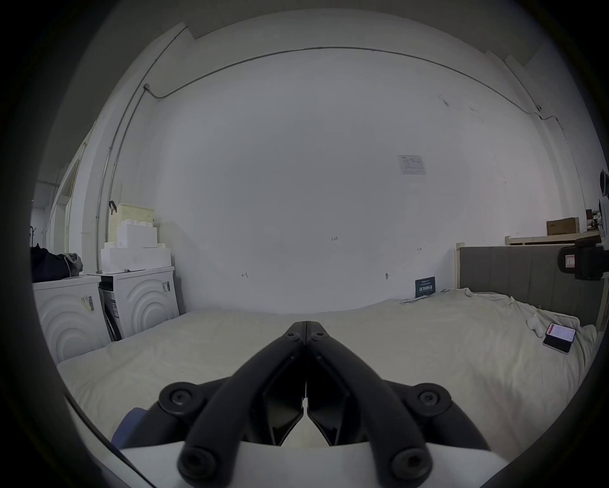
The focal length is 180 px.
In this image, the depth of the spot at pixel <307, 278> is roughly 1175 millimetres.
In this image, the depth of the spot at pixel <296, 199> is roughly 1199 millimetres.
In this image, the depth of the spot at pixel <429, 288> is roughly 1093 millimetres.
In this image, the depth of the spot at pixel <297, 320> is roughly 970 millimetres.
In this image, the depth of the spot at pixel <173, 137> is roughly 1338 millimetres.
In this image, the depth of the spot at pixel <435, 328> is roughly 591 millimetres.
